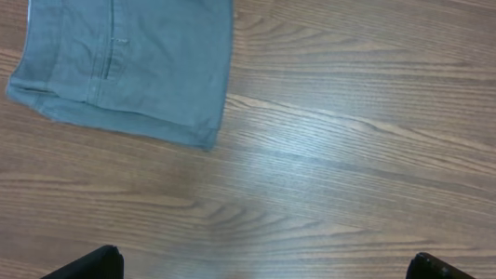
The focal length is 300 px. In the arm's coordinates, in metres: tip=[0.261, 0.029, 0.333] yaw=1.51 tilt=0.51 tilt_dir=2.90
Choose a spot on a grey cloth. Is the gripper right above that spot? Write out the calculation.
Grey cloth: pixel (122, 71)
Going straight down, the gripper lands at: (242, 192)
Error right in the image ≈ -0.163 m
Error up in the image ≈ 0.163 m
Image right, in the arm's axes = (cos(yaw), sin(yaw)) = (cos(1.51), sin(1.51)) = (0.061, 0.998)
Image up, in the arm's axes = (-sin(yaw), cos(yaw)) = (-0.998, 0.061)
Move = error right × image right + error up × image up = -0.163 × (0.061, 0.998) + 0.163 × (-0.998, 0.061) = (-0.173, -0.153) m
Goal = tip + move = (0.261, 0.029) + (-0.173, -0.153) = (0.088, -0.124) m
Distance to move = √((-0.173)² + (-0.153)²) = 0.231 m
Lined up (within 0.02 m)? 0.231 ≥ 0.02, so no
